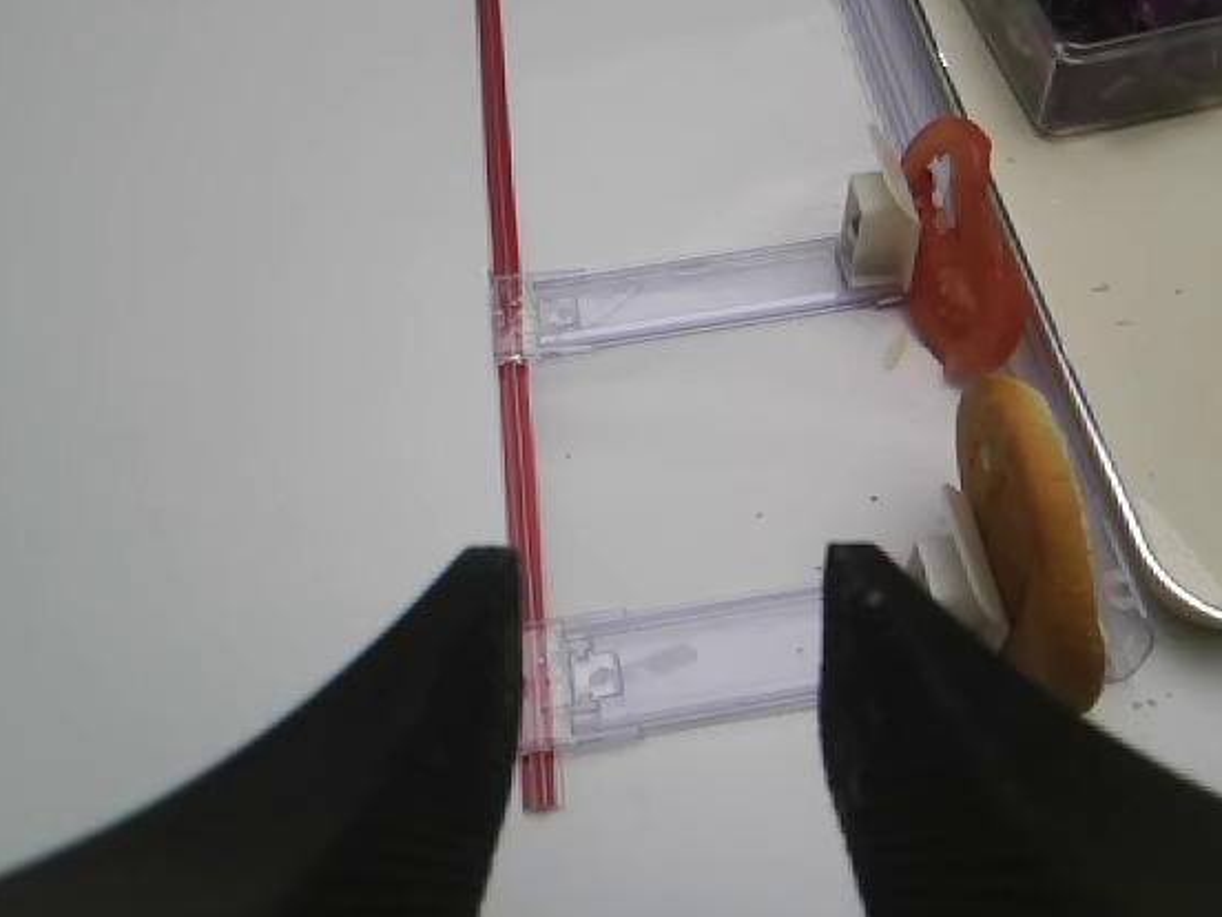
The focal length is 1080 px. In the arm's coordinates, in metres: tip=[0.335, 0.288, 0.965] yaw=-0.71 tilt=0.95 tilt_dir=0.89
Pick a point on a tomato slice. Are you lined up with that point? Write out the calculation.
Tomato slice: pixel (955, 246)
Where the gripper would land if it went straight down: (695, 896)
Gap right in the image ≈ 0.097 m
Gap up in the image ≈ 0.199 m
Image right, in the arm's axes = (cos(yaw), sin(yaw)) = (cos(-0.71), sin(-0.71)) = (0.758, -0.652)
Image up, in the arm's axes = (-sin(yaw), cos(yaw)) = (0.652, 0.758)
Move = gap right × image right + gap up × image up = 0.097 × (0.758, -0.652) + 0.199 × (0.652, 0.758) = (0.203, 0.088) m
New position = tip + move = (0.335, 0.288) + (0.203, 0.088) = (0.538, 0.376) m
Distance to move = √(0.203² + 0.088²) = 0.221 m
Lined up (within 0.02 m)? 0.221 ≥ 0.02, so no
